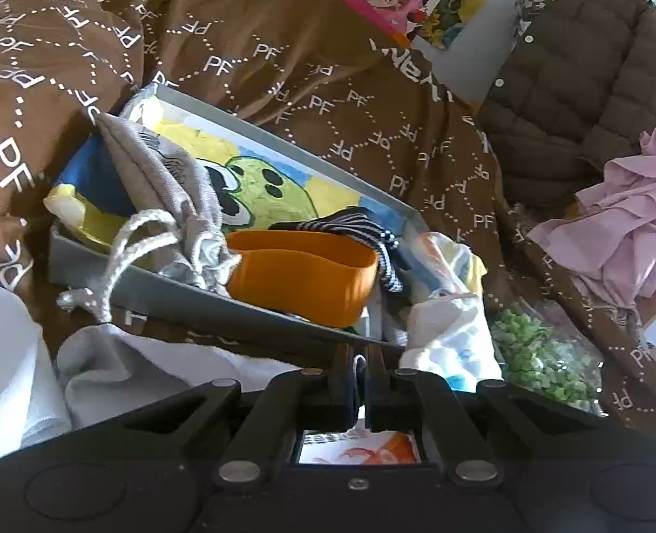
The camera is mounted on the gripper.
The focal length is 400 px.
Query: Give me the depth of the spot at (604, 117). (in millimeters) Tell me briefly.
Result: The z-distance from the camera to the spot at (604, 117) is 654 millimeters.
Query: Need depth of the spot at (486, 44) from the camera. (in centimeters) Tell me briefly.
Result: Measured from the camera, the spot at (486, 44) is 100.9 centimeters away.
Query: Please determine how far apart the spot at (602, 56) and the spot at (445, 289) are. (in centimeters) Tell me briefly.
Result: The real-world distance between the spot at (602, 56) and the spot at (445, 289) is approximately 77.9 centimeters.
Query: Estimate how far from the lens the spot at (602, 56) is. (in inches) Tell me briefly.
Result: Measured from the camera, the spot at (602, 56) is 25.4 inches away.
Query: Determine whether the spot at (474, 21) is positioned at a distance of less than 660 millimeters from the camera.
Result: No
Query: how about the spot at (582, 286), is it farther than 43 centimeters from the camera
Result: Yes
